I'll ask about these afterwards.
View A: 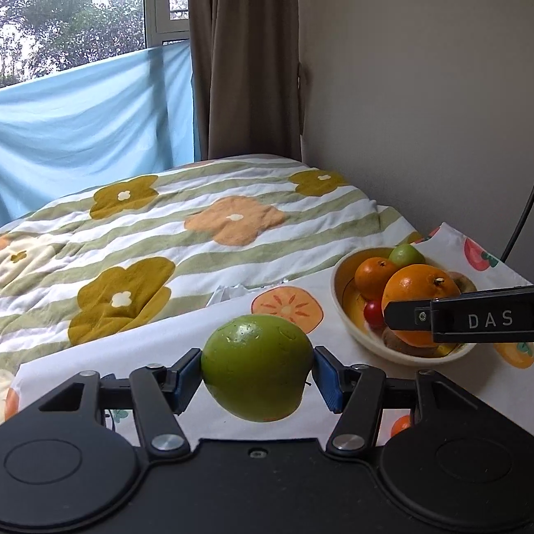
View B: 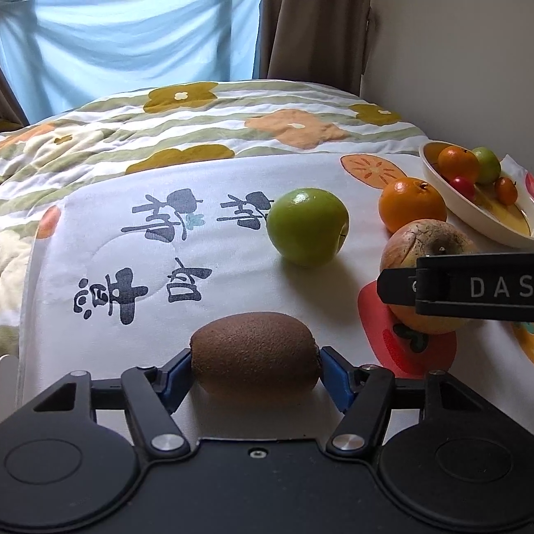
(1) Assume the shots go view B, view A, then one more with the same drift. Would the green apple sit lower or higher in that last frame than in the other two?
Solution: lower
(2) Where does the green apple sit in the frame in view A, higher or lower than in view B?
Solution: lower
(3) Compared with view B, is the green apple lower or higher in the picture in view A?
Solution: lower
